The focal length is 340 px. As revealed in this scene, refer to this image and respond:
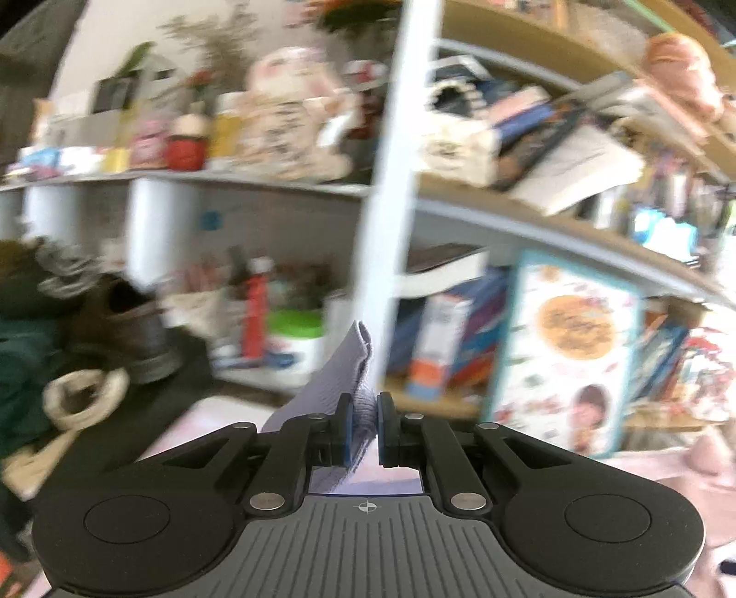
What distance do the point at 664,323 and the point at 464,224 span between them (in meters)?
0.460

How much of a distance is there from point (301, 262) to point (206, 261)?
0.200 meters

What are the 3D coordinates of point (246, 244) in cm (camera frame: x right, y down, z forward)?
(-26.3, -15.6, 69.5)

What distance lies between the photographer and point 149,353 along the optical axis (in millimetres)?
334

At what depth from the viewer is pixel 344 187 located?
0.438 meters

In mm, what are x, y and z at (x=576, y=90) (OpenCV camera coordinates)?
(340, -373, 396)

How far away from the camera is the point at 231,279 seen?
60.3 centimetres

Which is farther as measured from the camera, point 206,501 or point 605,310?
point 605,310

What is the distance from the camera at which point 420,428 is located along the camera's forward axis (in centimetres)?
9.6

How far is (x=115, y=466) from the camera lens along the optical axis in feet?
0.797

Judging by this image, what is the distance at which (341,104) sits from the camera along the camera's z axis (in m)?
0.339

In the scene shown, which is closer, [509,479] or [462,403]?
[509,479]

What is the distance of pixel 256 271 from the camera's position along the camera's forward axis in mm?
435

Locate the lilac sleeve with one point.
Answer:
(343, 368)

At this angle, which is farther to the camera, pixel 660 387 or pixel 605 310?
pixel 660 387

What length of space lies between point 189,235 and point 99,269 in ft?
1.040

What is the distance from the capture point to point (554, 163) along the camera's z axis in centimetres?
37.8

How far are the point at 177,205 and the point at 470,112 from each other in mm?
552
